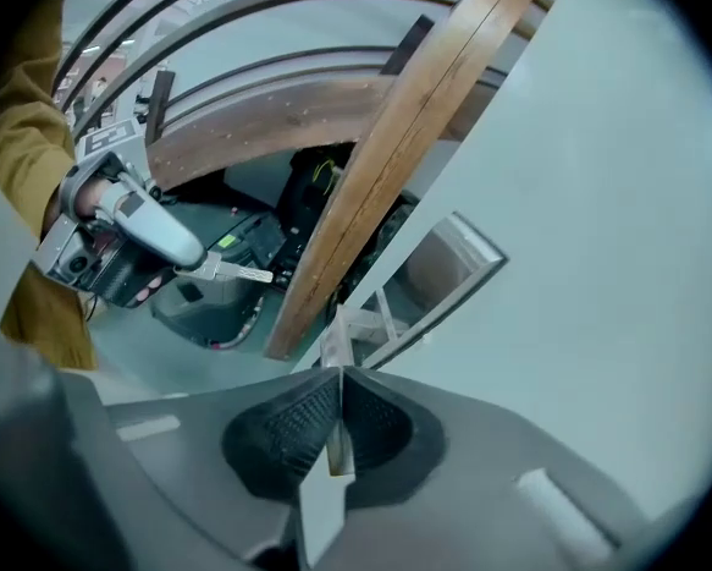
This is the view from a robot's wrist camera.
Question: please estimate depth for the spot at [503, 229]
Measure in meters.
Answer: 0.105m

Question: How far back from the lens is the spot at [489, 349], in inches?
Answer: 3.8in

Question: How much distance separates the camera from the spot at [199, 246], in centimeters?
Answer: 10.9cm

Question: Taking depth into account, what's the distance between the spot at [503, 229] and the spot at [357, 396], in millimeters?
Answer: 140mm

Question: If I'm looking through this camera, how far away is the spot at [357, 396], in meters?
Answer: 0.093m

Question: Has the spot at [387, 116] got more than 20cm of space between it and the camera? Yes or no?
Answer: yes

